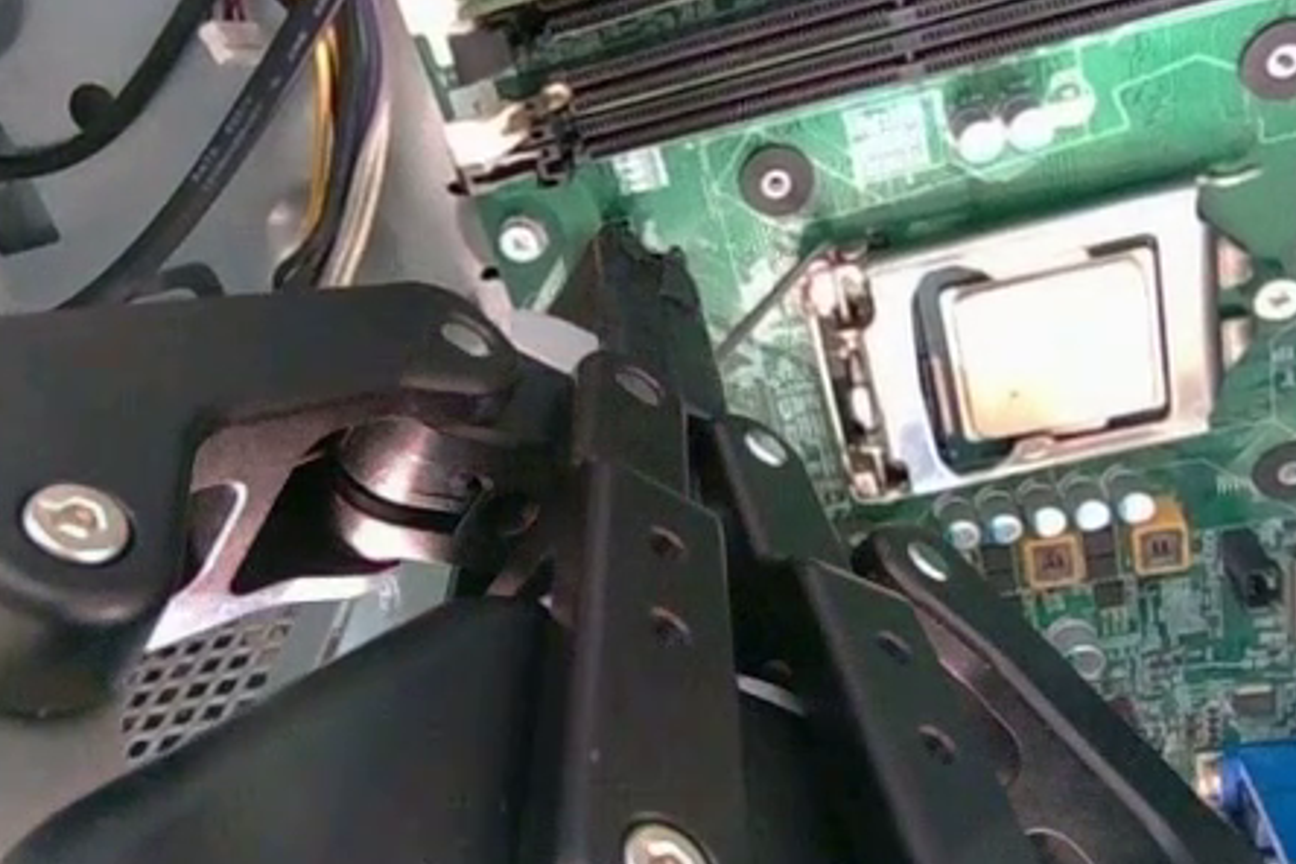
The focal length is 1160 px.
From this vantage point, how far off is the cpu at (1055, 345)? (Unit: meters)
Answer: Close to 0.191 m.
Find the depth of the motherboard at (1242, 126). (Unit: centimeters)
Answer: Close to 17.6 cm.
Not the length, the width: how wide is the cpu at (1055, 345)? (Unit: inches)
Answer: About 1.3 in across.
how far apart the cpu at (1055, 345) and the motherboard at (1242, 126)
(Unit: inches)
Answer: Roughly 1.7 in in a straight line.
